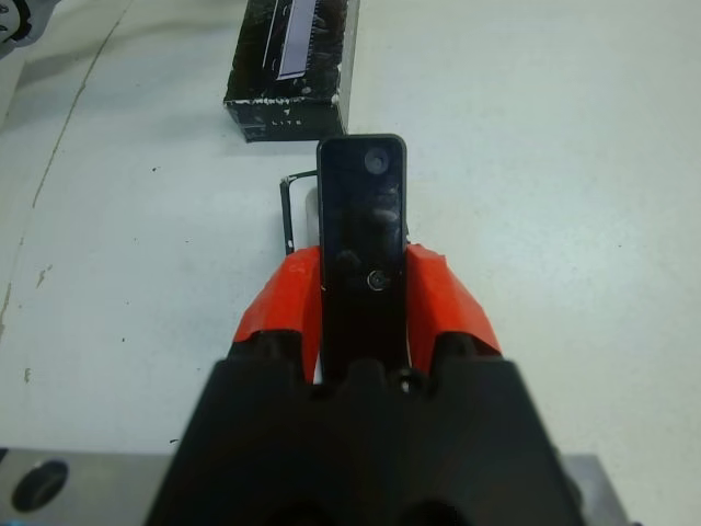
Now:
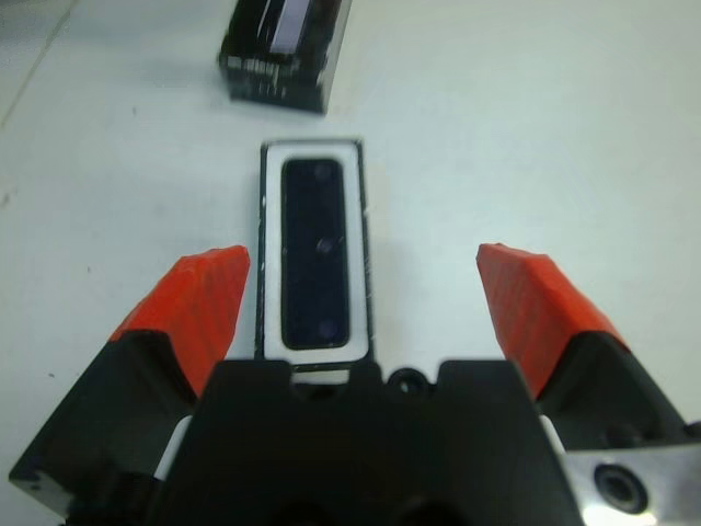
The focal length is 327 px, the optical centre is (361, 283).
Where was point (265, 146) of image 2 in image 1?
[286, 181]
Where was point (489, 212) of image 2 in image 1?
[553, 211]
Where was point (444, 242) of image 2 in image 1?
[503, 255]
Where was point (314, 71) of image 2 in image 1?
[327, 91]
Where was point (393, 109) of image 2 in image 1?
[419, 115]
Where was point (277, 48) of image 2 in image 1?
[285, 75]
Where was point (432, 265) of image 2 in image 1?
[493, 285]
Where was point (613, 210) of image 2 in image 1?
out of view
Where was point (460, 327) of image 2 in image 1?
[541, 357]
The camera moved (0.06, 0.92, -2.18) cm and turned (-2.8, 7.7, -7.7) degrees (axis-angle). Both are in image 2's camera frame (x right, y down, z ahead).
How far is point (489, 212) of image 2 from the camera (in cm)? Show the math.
Match in image 1: (553, 211)
Lens distortion: small
With the camera's turn undone = (553, 211) rotated by (2.8, -7.7, 7.7) degrees = (508, 222)
Parallax in x = 508 - 489 = 19 px
Pixels from centre = 508 - 361 = 147 px
Depth = (focal length * move right - pixels from centre * move ahead) / parallax = (327 * 0.06 - 147 * (-2.18)) / 19 = (19.62 - (-320.46)) / 19 = 340.08 / 19 = 17.9 cm
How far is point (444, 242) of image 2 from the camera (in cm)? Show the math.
Match in image 1: (503, 255)
Lens distortion: small
With the camera's turn undone = (503, 255) rotated by (2.8, -7.7, 7.7) degrees = (457, 256)
Parallax in y = 256 - 242 = 14 px
Pixels from centre = 256 - 283 = -27 px
Depth = (focal length * move down - pixels from centre * move ahead) / parallax = (327 * 0.92 - (-27) * (-2.18)) / 14 = (300.84 - 58.86) / 14 = 241.98 / 14 = 17.3 cm
